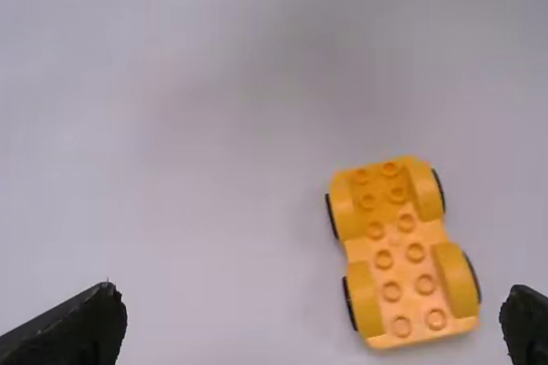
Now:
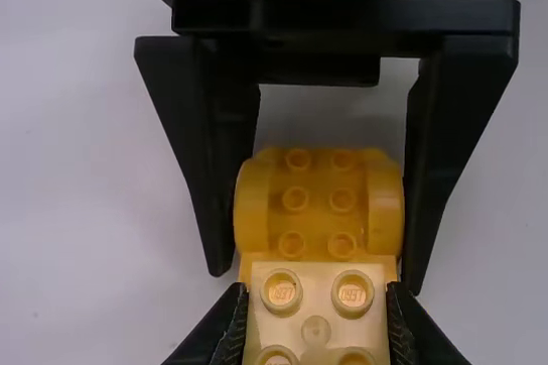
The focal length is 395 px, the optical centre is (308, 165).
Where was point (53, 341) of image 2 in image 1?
[232, 321]
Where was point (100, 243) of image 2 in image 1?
[241, 255]
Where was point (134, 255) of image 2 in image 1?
[266, 259]
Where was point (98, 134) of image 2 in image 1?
[214, 183]
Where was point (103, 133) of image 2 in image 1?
[218, 182]
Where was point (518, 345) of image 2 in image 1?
[533, 267]
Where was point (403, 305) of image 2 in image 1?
on the gripper
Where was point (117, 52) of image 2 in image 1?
[207, 121]
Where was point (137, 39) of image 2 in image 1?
moved
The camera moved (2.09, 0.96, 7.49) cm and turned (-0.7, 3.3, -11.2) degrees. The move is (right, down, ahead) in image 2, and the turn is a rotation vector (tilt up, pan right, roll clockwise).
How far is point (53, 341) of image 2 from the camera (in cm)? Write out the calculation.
Match in image 1: (232, 321)
Lens distortion: small
With the camera's turn undone = (232, 321) rotated by (0.7, -3.3, 11.2) degrees = (180, 298)
Parallax in x = 180 − 53 = 127 px
Pixels from centre = 180 − 308 = -128 px
Depth = (focal length × move right − pixels from centre × move ahead) / parallax = (395 × 2.09 − (-128) × 7.49) / 127 = (825.55 − (-958.72)) / 127 = 1784.27 / 127 = 14.0 cm
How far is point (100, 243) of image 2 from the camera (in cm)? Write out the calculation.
Match in image 1: (241, 255)
Lens distortion: small
With the camera's turn undone = (241, 255) rotated by (0.7, -3.3, 11.2) degrees = (202, 234)
Parallax in x = 202 − 100 = 102 px
Pixels from centre = 202 − 308 = -106 px
Depth = (focal length × move right − pixels from centre × move ahead) / parallax = (395 × 2.09 − (-106) × 7.49) / 102 = (825.55 − (-793.94)) / 102 = 1619.49 / 102 = 15.9 cm
